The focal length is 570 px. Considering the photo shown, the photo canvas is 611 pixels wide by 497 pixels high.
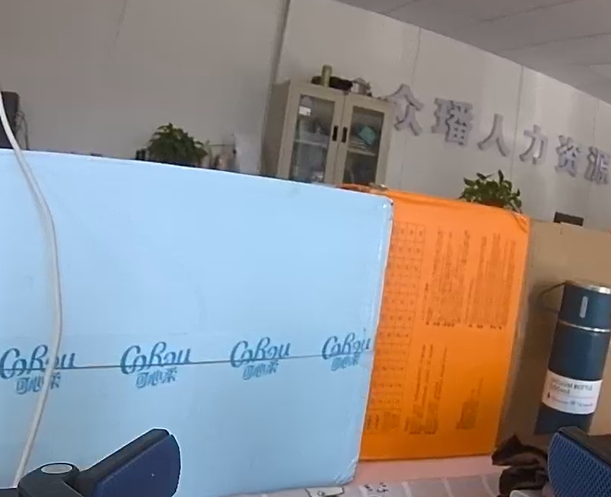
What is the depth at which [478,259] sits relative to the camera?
574 mm

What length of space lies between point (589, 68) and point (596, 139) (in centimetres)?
106.8

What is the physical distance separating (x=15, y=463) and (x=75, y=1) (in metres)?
3.908

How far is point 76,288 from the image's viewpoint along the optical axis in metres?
0.344

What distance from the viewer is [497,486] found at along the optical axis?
507 millimetres

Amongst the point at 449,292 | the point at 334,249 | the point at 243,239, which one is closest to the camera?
the point at 243,239

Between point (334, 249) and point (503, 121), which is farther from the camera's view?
point (503, 121)

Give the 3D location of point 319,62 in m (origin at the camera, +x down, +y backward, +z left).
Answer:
(-1.396, -4.105, -0.087)

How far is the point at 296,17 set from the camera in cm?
400.1

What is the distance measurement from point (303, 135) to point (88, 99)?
1498mm

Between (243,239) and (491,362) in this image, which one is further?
(491,362)

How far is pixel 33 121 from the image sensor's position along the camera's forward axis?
11.363 feet

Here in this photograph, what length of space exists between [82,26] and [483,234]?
147.00 inches

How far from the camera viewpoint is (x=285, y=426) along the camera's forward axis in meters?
0.449

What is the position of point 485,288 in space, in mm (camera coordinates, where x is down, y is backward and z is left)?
(41, -579, -190)

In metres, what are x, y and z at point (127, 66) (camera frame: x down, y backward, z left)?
(-1.253, -3.646, 1.237)

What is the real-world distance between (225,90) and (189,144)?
1.635 feet

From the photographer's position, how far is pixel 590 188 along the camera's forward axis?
5.177 meters

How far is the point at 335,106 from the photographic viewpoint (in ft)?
12.664

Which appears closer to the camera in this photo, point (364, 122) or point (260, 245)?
point (260, 245)

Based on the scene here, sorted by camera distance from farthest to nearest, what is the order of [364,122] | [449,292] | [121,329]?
[364,122] → [449,292] → [121,329]

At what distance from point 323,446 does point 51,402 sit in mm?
240

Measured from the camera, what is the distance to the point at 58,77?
3.490m
